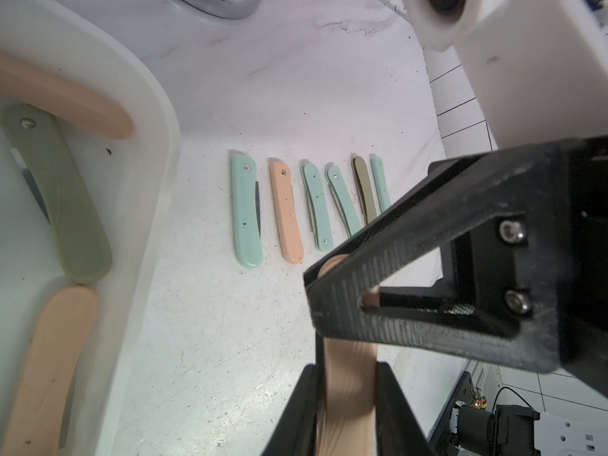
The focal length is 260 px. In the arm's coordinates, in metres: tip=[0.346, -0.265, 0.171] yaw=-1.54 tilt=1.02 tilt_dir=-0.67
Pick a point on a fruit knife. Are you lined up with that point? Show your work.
Fruit knife: pixel (347, 398)
Where the gripper would land, going straight down: (336, 373)
Offset right in the image ~ -0.004 m
Offset up in the image ~ -0.005 m
Image right, in the arm's axes = (cos(yaw), sin(yaw)) = (cos(-1.54), sin(-1.54)) = (0.031, -1.000)
Image up, in the arm's axes = (-sin(yaw), cos(yaw)) = (1.000, 0.031)
Move = offset right * image right + offset up * image up = -0.004 * (0.031, -1.000) + (-0.005) * (1.000, 0.031) = (-0.005, 0.004) m
Goal = tip + move = (0.346, -0.265) + (-0.005, 0.004) = (0.341, -0.261) m
Length of the move = sqrt((-0.005)**2 + 0.004**2) = 0.006 m
Lined up (within 0.02 m)? 0.006 < 0.02, so yes
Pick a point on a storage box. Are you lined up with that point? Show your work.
Storage box: pixel (165, 158)
Where the gripper would land, going straight down: (336, 373)
Offset right in the image ~ -0.047 m
Offset up in the image ~ 0.096 m
Image right, in the arm's axes = (cos(yaw), sin(yaw)) = (cos(-1.54), sin(-1.54)) = (0.031, -1.000)
Image up, in the arm's axes = (-sin(yaw), cos(yaw)) = (1.000, 0.031)
Move = offset right * image right + offset up * image up = -0.047 * (0.031, -1.000) + 0.096 * (1.000, 0.031) = (0.095, 0.050) m
Goal = tip + move = (0.346, -0.265) + (0.095, 0.050) = (0.441, -0.215) m
Length of the move = sqrt(0.095**2 + 0.050**2) = 0.107 m
Lined up (within 0.02 m)? 0.107 >= 0.02, so no
